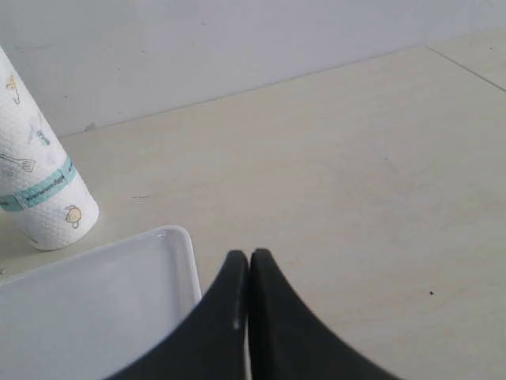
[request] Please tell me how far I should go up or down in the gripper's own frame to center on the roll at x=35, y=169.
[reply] Move 59 millimeters down.
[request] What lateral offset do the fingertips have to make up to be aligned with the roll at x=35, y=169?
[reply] Estimate: 206 millimeters to the left.
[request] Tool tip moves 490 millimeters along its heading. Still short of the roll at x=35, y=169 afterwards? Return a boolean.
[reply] false
